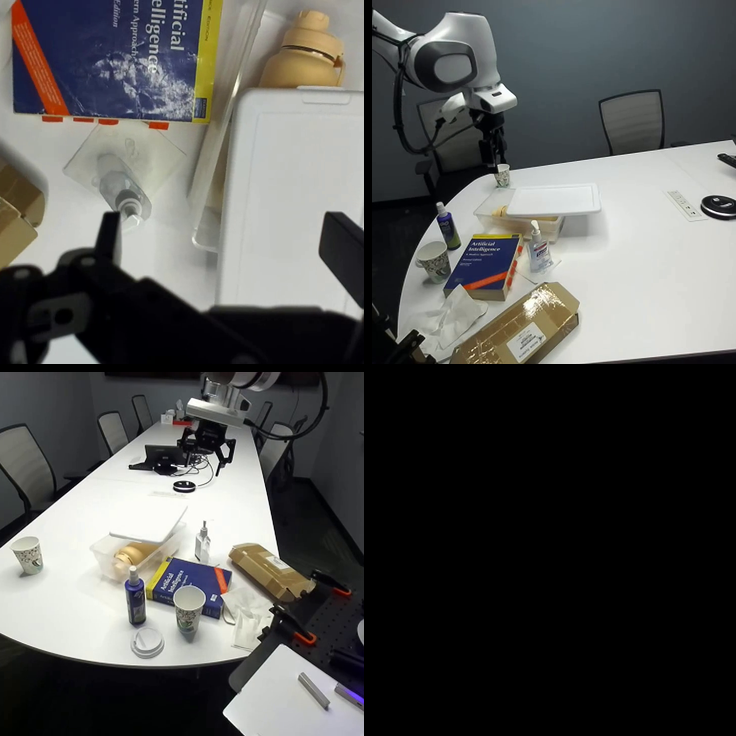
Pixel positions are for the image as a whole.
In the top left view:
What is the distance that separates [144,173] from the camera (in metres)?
0.53

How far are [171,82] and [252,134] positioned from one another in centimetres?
12.5

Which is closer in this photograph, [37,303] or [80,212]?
[37,303]

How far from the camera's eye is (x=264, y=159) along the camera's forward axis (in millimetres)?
430

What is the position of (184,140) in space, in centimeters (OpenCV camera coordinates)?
(0.3, -6.0, 53.2)

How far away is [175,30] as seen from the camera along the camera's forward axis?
449 millimetres

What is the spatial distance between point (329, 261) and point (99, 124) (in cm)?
39.2

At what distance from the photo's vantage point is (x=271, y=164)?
433 mm

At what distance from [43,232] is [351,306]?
1.427 feet

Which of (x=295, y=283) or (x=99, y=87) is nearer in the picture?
(x=99, y=87)

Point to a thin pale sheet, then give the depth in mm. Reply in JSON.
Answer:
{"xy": [162, 159], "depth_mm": 532}

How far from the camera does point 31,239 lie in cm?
46.2

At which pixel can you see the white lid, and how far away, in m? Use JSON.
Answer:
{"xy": [304, 202], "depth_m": 0.459}

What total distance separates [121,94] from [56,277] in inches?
14.52

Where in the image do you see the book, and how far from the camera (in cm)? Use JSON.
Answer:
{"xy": [111, 56], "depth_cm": 43.7}

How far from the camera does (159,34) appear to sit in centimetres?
44.6

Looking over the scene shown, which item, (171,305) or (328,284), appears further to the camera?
(328,284)

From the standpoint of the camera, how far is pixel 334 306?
1.662 feet

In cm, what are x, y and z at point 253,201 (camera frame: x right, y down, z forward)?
(8.2, 2.2, 44.0)

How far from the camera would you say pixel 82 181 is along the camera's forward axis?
51.0 centimetres
